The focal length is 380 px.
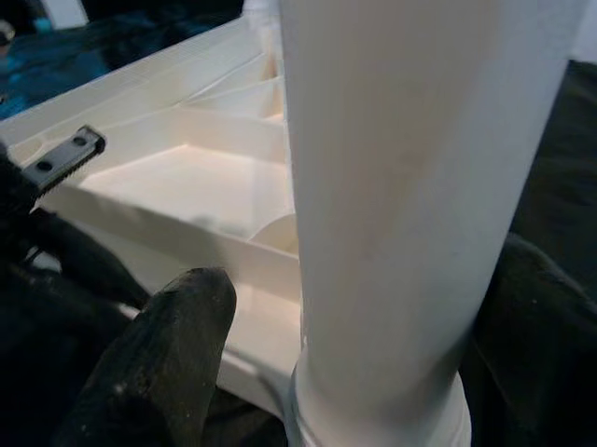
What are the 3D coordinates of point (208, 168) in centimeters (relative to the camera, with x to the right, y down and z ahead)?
(-8.0, -4.5, 32.9)

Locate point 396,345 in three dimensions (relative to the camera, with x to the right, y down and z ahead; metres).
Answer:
(0.019, 0.024, 0.072)

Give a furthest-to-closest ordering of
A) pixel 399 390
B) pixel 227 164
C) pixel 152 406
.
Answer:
pixel 227 164
pixel 399 390
pixel 152 406

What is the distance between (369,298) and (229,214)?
0.23 meters

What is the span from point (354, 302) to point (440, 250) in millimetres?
18

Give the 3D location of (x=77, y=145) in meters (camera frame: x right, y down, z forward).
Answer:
(-0.107, -0.035, 0.180)

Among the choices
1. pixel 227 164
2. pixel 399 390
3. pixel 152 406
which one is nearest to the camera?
pixel 152 406

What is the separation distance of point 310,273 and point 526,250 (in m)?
0.04

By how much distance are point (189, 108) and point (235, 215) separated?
0.507ft

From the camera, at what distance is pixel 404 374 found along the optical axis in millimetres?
76

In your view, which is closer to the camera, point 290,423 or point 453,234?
point 453,234

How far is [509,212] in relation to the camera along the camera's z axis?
66 millimetres

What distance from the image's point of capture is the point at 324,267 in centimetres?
7.0

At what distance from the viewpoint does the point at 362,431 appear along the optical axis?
8.6 centimetres

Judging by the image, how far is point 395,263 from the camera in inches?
2.42

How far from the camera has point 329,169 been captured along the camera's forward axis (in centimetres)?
5.8

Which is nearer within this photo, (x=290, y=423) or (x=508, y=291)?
(x=508, y=291)

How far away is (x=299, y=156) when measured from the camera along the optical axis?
2.48 inches

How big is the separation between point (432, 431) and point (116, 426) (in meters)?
0.07

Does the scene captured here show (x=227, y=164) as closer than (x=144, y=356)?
No

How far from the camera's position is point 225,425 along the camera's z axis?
172 millimetres

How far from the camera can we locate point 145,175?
0.31m
